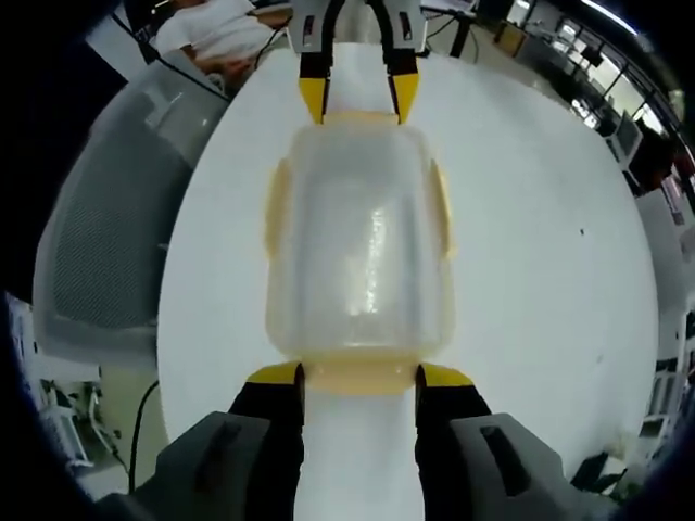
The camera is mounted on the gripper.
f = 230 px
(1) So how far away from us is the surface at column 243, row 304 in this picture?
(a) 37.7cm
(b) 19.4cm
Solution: b
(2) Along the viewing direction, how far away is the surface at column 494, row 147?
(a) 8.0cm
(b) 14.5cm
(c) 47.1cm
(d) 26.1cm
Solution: d
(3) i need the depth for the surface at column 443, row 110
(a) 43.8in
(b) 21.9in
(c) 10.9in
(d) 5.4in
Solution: c
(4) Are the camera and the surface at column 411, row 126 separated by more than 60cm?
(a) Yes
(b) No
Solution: b
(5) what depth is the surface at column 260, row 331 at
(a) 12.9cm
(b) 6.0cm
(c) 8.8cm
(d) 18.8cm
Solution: d
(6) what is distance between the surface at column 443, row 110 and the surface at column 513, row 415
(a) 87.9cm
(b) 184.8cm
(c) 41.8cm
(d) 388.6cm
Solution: c
